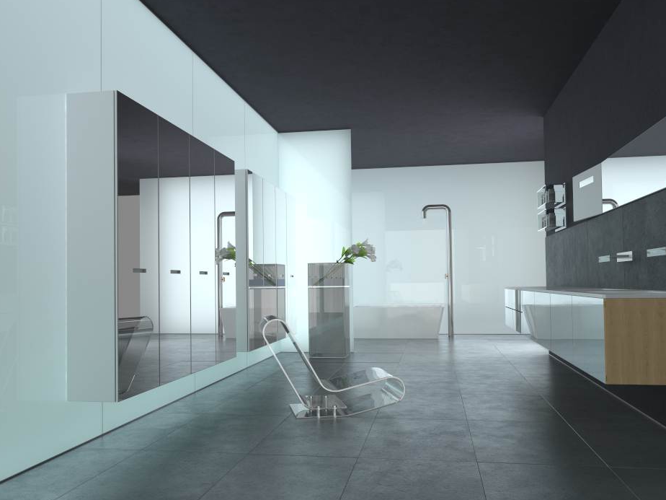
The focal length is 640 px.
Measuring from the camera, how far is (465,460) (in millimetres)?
4188

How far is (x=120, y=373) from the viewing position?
448cm

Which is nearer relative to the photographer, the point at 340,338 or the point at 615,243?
the point at 615,243

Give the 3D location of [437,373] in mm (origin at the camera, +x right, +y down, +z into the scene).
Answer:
(1344, 1581, 8194)

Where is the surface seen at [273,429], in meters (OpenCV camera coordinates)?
(-0.48, 1.45, 5.12)

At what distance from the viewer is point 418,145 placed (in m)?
12.3

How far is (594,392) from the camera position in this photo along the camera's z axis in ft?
22.0

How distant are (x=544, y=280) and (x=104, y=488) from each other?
1190 cm

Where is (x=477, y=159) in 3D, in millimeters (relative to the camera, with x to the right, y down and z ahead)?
(3096, -1945, 13830)

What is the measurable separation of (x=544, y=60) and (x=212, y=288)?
475cm

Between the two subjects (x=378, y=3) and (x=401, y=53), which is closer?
(x=378, y=3)

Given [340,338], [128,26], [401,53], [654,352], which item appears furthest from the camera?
[340,338]

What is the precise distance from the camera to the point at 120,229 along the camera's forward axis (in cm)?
455

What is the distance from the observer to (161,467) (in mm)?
4085

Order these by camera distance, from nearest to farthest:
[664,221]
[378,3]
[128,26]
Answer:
[664,221] < [128,26] < [378,3]

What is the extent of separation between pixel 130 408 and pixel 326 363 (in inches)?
165

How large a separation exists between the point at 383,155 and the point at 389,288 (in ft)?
10.1

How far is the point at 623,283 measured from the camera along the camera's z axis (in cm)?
610

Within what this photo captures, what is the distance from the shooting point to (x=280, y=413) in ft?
18.8

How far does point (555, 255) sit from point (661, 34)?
4.75m

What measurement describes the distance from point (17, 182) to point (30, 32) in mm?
1026

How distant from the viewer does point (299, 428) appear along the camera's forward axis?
5157mm

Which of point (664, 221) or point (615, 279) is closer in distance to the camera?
point (664, 221)
